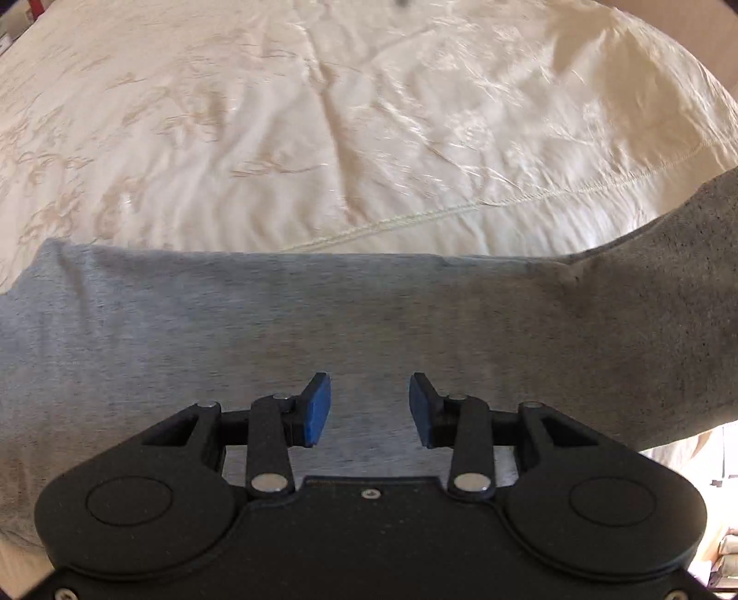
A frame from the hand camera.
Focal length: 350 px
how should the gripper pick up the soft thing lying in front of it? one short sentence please pinch a fold of the grey fabric and lift it slowly so the cover underneath doesn't come along.
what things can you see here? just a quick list grey fabric item, shiny cream bedspread, black gripper
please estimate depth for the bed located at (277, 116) 27.5 cm
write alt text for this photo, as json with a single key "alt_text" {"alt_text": "a black gripper over a piece of grey fabric spread on a shiny cream cover"}
